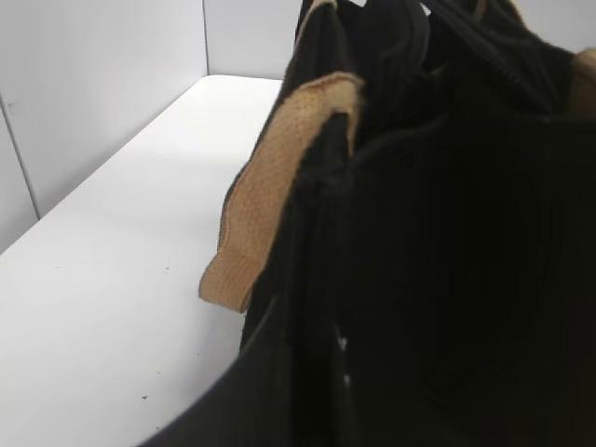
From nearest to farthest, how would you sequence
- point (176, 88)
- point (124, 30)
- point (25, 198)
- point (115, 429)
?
point (115, 429) → point (25, 198) → point (124, 30) → point (176, 88)

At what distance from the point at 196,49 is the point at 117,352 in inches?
18.75

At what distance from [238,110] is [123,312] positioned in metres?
0.348

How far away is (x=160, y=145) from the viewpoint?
1.647 ft

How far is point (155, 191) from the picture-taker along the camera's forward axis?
1.397 ft

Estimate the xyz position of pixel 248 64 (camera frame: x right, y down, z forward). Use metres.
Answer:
(-0.074, -0.212, 0.677)

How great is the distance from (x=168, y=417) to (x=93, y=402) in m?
0.042

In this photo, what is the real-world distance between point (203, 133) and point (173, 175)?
0.314 ft

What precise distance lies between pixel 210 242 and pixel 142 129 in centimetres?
23.7

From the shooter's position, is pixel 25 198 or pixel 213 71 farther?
pixel 213 71

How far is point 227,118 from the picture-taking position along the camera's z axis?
0.567 metres

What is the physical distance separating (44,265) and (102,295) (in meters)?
0.060

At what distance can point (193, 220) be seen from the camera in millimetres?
388

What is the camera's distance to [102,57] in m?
0.443

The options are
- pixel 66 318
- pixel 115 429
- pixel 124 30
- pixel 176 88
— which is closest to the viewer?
pixel 115 429

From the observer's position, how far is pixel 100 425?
9.25 inches

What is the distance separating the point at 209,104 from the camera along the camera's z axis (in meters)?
0.604

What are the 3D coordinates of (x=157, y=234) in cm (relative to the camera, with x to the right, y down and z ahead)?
(-11.3, 2.1, 37.1)

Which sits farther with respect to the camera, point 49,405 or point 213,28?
point 213,28

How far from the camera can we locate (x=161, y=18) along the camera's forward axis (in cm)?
53.5

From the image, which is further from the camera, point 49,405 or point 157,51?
point 157,51

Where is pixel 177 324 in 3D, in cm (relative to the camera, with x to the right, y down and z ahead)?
(-7.7, 7.4, 29.2)

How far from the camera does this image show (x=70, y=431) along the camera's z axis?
9.12 inches
